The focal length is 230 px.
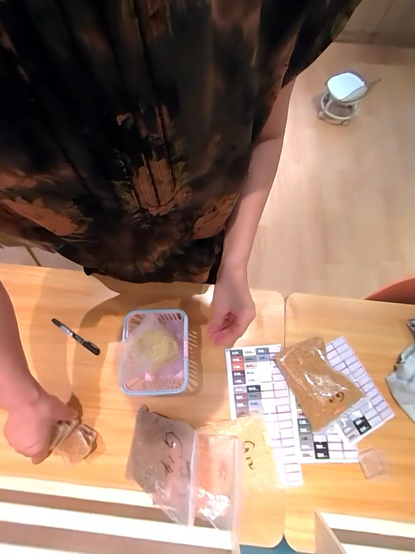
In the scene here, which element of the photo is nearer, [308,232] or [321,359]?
[321,359]

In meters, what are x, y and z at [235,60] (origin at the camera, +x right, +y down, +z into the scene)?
(0.020, -0.155, 0.163)

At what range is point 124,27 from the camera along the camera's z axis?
0.416 ft

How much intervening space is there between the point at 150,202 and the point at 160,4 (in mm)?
134

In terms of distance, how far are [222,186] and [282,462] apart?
0.536 metres

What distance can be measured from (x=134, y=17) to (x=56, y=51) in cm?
4.6

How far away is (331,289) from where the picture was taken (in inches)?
55.86

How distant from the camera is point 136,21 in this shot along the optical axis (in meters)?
0.126

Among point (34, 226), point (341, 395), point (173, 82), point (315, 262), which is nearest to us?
point (173, 82)

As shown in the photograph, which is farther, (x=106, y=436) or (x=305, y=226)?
(x=305, y=226)

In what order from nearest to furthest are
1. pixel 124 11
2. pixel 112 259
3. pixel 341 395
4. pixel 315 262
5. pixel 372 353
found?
pixel 124 11, pixel 112 259, pixel 341 395, pixel 372 353, pixel 315 262

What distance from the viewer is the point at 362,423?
1.590 ft

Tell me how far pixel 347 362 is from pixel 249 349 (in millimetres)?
224

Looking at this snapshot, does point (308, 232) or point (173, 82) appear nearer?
point (173, 82)

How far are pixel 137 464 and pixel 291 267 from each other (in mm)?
1298

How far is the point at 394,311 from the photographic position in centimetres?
53.9

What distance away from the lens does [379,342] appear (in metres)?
0.532

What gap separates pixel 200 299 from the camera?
55.6 centimetres

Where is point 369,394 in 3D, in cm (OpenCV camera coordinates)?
(35.3, 25.7, 49.8)

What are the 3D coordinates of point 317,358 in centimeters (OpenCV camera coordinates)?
(23.6, 17.4, 48.8)

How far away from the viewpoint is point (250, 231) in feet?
1.169

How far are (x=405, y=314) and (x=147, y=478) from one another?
64.4 cm

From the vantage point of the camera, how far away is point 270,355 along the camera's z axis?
52.1 cm
